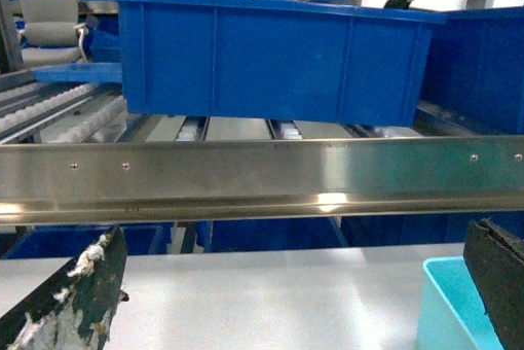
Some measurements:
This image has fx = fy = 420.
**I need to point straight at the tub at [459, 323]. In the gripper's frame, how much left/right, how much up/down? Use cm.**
right: 15.3 cm / down: 22.6 cm

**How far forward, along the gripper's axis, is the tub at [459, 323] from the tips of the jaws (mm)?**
142 mm

